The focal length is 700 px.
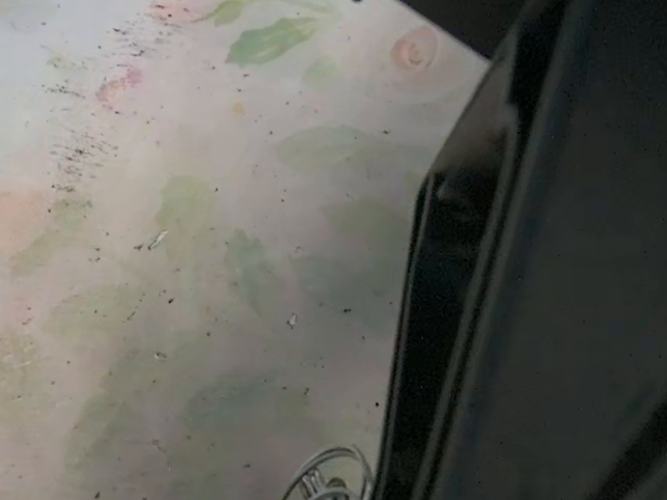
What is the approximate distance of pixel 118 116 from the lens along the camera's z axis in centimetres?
37.9

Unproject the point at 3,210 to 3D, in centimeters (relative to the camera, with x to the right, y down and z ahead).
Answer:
(-16.5, -1.6, 35.1)

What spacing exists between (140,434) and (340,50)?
0.216 m

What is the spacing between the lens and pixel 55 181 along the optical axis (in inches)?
14.11

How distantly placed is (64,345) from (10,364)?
0.081ft

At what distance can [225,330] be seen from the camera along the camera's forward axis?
0.298 meters

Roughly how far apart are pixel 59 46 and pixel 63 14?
0.084 feet

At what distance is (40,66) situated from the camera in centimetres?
40.9

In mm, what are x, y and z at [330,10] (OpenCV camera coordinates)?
(-3, -116, 407)

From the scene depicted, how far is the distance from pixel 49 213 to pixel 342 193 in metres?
0.144

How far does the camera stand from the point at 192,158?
1.171ft

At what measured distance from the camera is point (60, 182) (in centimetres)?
35.7

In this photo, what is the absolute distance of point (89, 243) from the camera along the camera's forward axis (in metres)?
0.333

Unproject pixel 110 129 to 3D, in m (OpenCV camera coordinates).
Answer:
(-0.117, -0.055, 0.375)

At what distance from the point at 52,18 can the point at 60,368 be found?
22.3 centimetres

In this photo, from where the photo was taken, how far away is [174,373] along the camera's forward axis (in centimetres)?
28.9

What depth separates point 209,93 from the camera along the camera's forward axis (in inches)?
15.00
